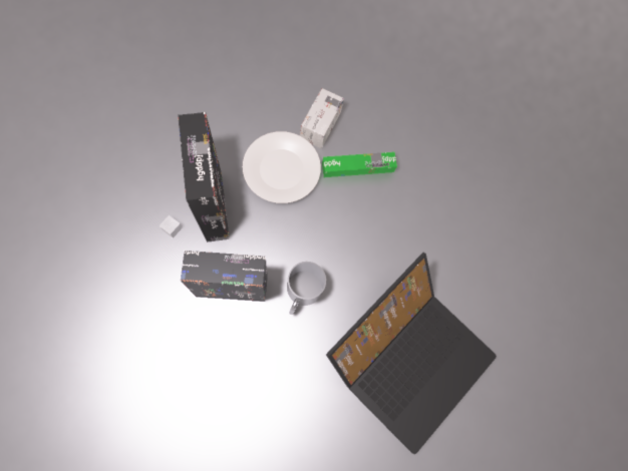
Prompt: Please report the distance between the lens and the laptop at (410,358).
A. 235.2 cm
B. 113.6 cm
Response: B.

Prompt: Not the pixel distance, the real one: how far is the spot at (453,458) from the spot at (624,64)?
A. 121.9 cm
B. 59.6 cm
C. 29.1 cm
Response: A.

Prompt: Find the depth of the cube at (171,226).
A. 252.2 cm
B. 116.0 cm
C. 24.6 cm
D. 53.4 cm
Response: B.

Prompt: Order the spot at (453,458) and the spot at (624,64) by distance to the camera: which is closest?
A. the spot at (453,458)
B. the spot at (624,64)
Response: A.

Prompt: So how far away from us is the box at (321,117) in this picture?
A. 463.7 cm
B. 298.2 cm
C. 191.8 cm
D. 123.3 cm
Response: D.

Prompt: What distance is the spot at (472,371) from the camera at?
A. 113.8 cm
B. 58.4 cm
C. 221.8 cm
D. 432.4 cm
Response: A.

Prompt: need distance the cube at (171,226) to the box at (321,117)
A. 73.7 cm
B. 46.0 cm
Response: B.

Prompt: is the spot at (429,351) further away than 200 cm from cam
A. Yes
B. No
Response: B.

